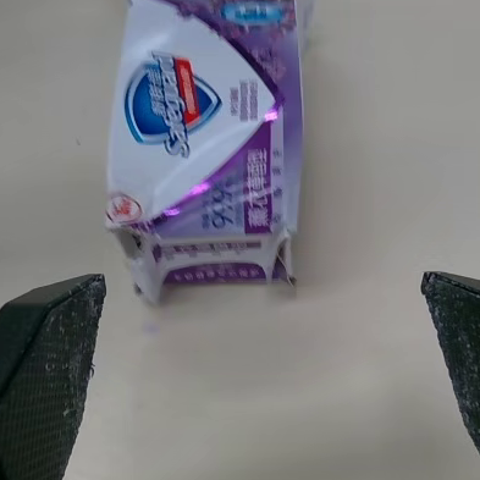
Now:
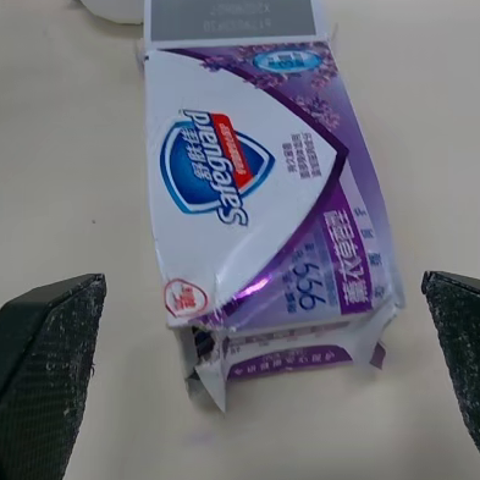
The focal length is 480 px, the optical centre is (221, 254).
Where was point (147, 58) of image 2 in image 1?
[131, 2]
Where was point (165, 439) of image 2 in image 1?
[116, 323]
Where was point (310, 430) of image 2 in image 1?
[233, 330]
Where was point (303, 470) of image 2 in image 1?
[221, 359]
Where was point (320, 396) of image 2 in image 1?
[247, 305]
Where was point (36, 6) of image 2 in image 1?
out of view
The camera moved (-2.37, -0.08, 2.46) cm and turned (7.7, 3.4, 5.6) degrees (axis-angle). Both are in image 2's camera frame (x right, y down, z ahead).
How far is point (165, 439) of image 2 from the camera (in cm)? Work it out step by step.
In image 1: (116, 323)
Lens distortion: small
Corrected for the turn = (116, 323) rotated by (-7.7, -3.4, -5.6) degrees = (93, 404)
Disparity in x = 93 - 165 = -72 px
Pixels from centre = 93 - 221 = -128 px
Depth = (focal length * move right - pixels from centre * move ahead) / disparity = (480 * (-2.37) - (-128) * 2.46) / (-72) = (-1137.6 - (-314.88)) / (-72) = -822.72 / (-72) = 11.4 cm
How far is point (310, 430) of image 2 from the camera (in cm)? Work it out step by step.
In image 1: (233, 330)
Lens distortion: small
Corrected for the turn = (233, 330) rotated by (-7.7, -3.4, -5.6) degrees = (215, 398)
Disparity in x = 215 - 310 = -95 px
Pixels from centre = 215 - 221 = -6 px
Depth = (focal length * move right - pixels from centre * move ahead) / disparity = (480 * (-2.37) - (-6) * 2.46) / (-95) = (-1137.6 - (-14.76)) / (-95) = -1122.84 / (-95) = 11.8 cm
